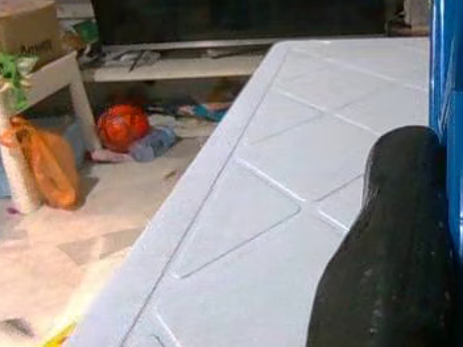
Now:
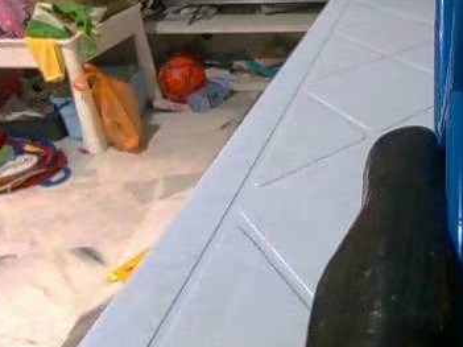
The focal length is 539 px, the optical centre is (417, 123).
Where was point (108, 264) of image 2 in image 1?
[38, 337]
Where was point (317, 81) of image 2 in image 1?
[250, 146]
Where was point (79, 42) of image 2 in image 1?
[7, 95]
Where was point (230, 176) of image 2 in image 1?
[147, 267]
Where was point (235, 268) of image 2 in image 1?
out of view
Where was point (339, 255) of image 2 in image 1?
on the gripper
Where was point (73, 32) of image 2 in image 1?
out of view
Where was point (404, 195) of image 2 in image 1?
on the gripper
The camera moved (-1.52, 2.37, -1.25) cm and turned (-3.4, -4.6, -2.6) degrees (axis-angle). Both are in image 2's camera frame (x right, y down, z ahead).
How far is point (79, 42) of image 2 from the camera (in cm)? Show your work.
Match in image 1: (7, 95)
Lens distortion: small
Corrected for the turn = (7, 95) rotated by (3.4, 4.6, 2.6) degrees = (72, 48)
Disparity in x = 72 − 79 = -7 px, too small to triangulate
Estimated depth ≈ 168.0 cm
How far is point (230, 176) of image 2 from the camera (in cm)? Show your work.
Match in image 1: (147, 267)
Lens distortion: small
Corrected for the turn = (147, 267) rotated by (3.4, 4.6, 2.6) degrees = (197, 218)
Disparity in y = 218 − 176 = 42 px
Pixels from centre = 218 − 123 = 95 px
Depth = (focal length × move down − pixels from centre × move ahead) / disparity = (539 × 2.37 − 95 × (-1.25)) / 42 = (1277.43 − (-118.75)) / 42 = 1396.18 / 42 = 33.2 cm
